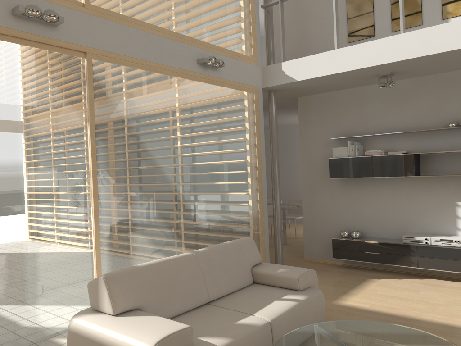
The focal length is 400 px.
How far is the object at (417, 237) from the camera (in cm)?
536.4
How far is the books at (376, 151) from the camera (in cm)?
567.0
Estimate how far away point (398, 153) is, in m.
5.472
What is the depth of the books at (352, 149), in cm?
591.3
